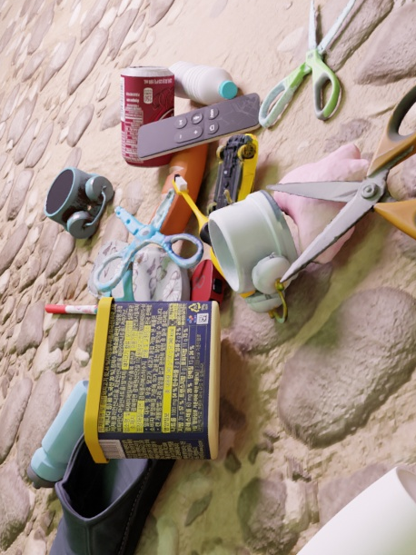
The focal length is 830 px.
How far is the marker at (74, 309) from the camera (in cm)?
104.0
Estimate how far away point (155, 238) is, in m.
0.84
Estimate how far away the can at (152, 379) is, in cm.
72.1
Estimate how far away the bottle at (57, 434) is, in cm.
89.3
